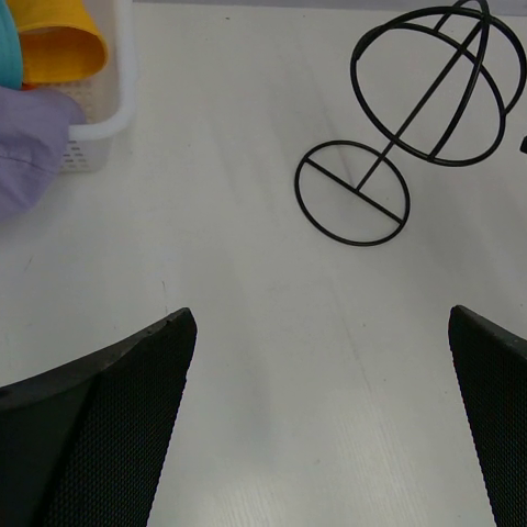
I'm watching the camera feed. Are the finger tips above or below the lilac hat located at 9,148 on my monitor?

In the image, the finger tips are below the lilac hat located at 9,148.

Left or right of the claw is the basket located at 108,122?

Left.

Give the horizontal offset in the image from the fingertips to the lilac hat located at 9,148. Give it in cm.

Roughly 22.4 centimetres left.

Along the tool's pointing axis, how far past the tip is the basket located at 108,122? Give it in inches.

It's 8.7 inches.

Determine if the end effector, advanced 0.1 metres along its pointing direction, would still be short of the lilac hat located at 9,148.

Yep

